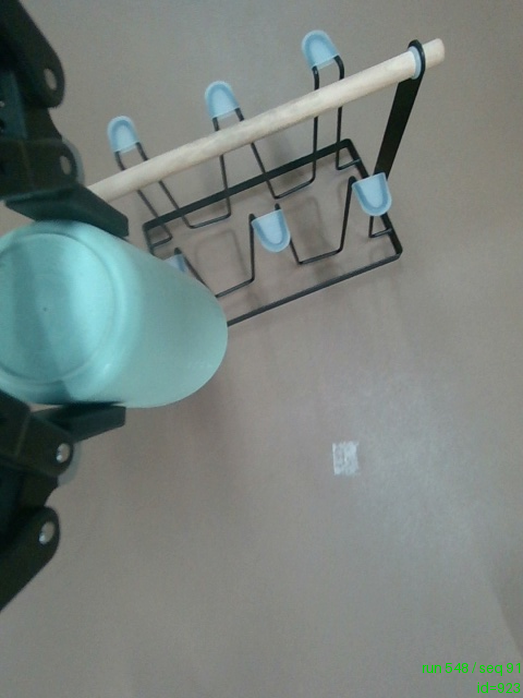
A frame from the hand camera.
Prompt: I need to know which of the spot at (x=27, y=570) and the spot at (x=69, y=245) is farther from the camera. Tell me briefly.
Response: the spot at (x=69, y=245)

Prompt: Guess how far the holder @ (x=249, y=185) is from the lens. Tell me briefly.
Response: It's 0.427 metres away.

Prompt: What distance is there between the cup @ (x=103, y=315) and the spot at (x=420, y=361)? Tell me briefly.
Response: Somewhere around 0.331 metres.

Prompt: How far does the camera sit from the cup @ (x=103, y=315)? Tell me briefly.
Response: 0.120 metres or so.

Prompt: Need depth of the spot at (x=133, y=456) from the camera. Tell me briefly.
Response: 0.407 metres.

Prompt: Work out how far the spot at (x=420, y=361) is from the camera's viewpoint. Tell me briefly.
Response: It's 0.388 metres away.

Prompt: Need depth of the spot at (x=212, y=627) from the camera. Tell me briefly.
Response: 0.376 metres from the camera.

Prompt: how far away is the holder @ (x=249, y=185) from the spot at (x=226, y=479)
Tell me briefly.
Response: Approximately 0.291 metres.

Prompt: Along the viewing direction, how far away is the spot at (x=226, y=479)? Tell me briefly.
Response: Its depth is about 0.394 metres.

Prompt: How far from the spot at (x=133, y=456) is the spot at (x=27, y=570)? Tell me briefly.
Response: Estimated: 0.321 metres.

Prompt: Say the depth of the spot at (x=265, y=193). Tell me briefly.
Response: Looks like 0.430 metres.

